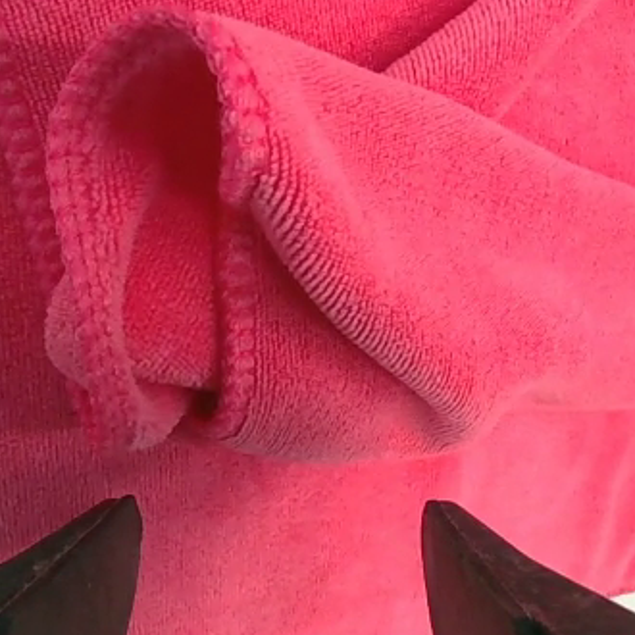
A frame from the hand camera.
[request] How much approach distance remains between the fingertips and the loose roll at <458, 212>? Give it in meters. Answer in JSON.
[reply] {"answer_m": 0.05}
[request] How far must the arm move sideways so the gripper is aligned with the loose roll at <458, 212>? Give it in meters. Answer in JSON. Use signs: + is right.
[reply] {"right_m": 0.04}
